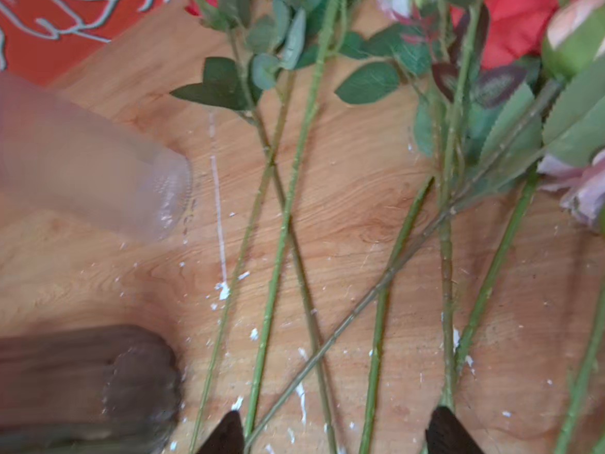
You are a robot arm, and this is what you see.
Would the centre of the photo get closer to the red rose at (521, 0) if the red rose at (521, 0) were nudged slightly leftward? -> yes
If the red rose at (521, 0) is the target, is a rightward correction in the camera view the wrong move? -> no
